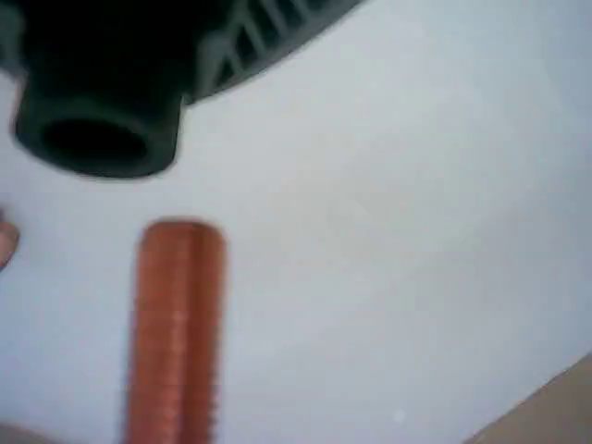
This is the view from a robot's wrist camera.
1. How far away does the spot at (437, 426) sit from the point where this was shot? Use a full sentence.
The picture puts the spot at (437, 426) at a depth of 0.183 m.
